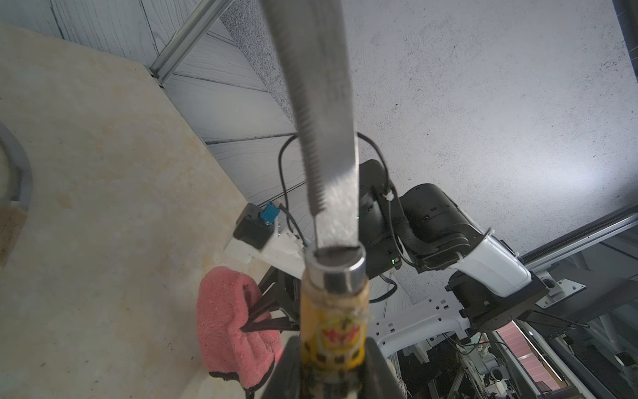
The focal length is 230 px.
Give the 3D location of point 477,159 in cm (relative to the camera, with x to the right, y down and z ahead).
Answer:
(41.2, -9.5, 59.5)

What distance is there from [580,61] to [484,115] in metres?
0.205

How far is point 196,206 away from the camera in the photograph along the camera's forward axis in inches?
19.08

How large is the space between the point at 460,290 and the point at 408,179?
1.018 feet

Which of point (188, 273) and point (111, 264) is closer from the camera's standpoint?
point (111, 264)

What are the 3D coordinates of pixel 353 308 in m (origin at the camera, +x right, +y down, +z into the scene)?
(0.009, 0.028, 0.061)

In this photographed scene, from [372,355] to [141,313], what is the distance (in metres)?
0.349

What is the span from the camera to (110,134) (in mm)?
410

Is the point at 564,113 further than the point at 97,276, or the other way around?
the point at 564,113

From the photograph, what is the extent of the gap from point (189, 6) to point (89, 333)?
0.647 m

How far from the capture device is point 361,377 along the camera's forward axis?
0.070 meters

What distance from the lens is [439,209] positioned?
9.77 inches

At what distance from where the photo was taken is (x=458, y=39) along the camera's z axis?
540 millimetres

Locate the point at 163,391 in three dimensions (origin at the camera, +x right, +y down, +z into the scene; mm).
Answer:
(-189, 219, 275)

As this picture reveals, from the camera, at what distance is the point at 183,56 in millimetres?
616

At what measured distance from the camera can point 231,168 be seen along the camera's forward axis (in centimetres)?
70.2

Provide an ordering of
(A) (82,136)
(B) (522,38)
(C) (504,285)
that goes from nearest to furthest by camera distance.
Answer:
1. (C) (504,285)
2. (A) (82,136)
3. (B) (522,38)

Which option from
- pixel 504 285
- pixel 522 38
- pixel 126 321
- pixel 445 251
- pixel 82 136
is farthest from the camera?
pixel 522 38

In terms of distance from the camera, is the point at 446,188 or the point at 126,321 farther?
the point at 446,188

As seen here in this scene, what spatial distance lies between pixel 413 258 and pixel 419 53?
0.513m

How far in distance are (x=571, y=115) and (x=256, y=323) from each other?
78.9cm

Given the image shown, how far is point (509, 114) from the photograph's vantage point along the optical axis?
0.559 m

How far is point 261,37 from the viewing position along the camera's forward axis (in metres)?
0.600
